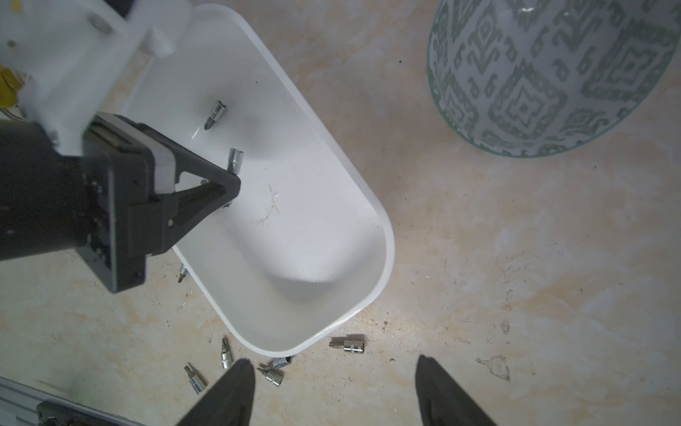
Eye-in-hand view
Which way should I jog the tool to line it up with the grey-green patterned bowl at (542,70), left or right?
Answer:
That's right.
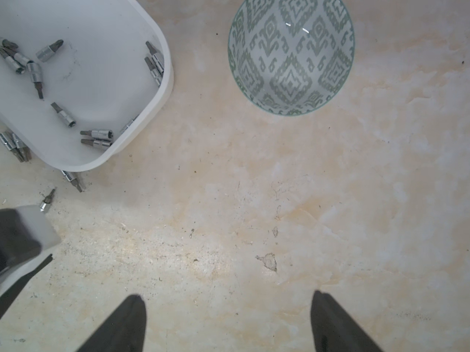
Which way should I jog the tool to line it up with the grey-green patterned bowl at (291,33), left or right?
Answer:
That's right.
